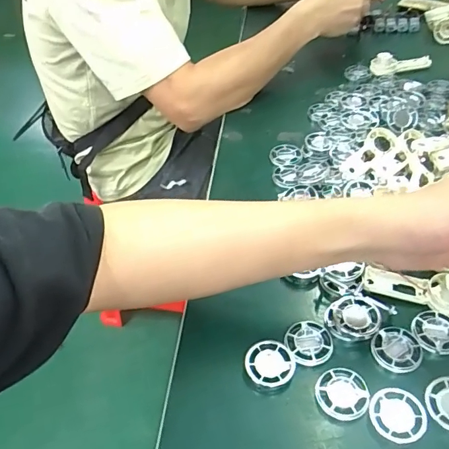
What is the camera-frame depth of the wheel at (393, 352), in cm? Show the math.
Edges: (370, 350), (422, 350)
True size parallel to the image plane: about 4.2 cm
Size in the image = 422 - 370 = 52 px
Focal length: about 460 px
Distance = focal length * true size / size in the image = 460 * 4.2 / 52 = 37.2 cm
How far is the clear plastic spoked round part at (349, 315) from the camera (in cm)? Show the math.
Edges: (323, 318), (382, 318)
True size parallel to the image plane: about 5.0 cm
Size in the image = 382 - 323 = 59 px
Distance = focal length * true size / size in the image = 460 * 5.0 / 59 = 39.0 cm
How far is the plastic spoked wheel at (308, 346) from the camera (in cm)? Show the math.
Edges: (283, 343), (333, 343)
True size parallel to the image plane: about 4.1 cm
Size in the image = 333 - 283 = 50 px
Distance = focal length * true size / size in the image = 460 * 4.1 / 50 = 37.7 cm
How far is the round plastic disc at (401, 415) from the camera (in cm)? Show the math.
Edges: (369, 415), (427, 415)
True size parallel to the image plane: about 4.2 cm
Size in the image = 427 - 369 = 58 px
Distance = focal length * true size / size in the image = 460 * 4.2 / 58 = 33.3 cm
